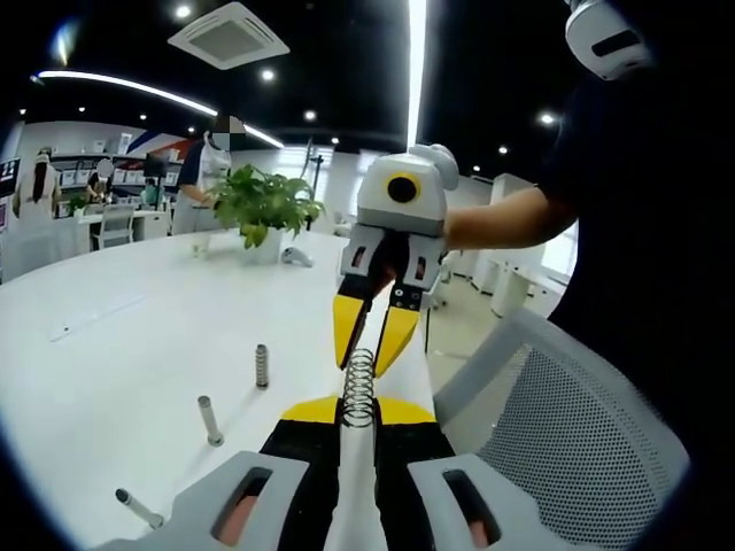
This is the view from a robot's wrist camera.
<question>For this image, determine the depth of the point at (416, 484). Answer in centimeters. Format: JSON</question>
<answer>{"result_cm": 4.6}</answer>
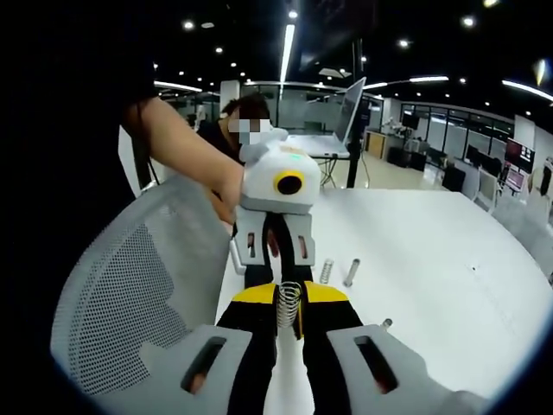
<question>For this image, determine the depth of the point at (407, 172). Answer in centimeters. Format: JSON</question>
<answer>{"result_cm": 378.7}</answer>
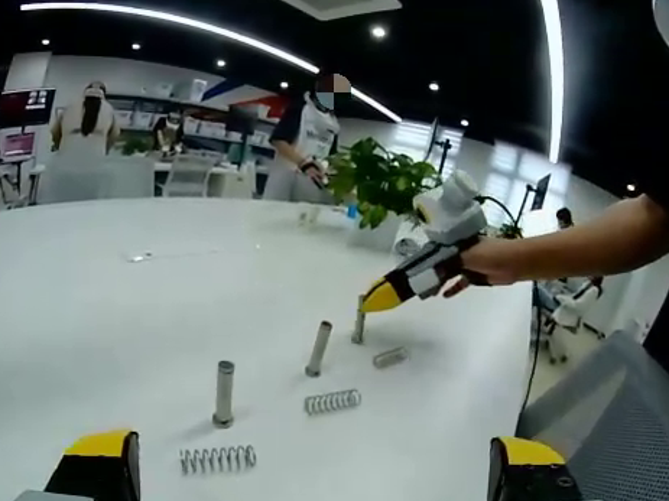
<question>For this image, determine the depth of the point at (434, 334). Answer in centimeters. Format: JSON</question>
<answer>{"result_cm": 45.0}</answer>
